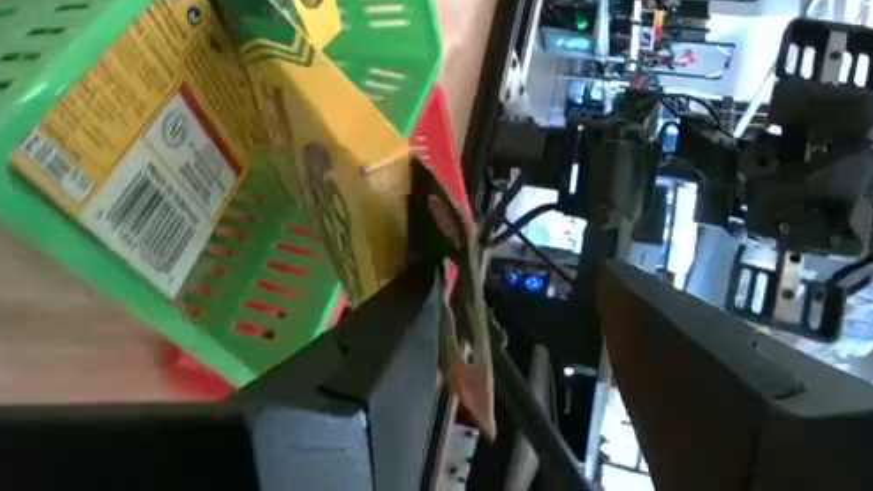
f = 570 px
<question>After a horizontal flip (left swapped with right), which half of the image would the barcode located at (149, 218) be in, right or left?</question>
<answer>right</answer>
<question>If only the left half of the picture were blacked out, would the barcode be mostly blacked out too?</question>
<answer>yes</answer>
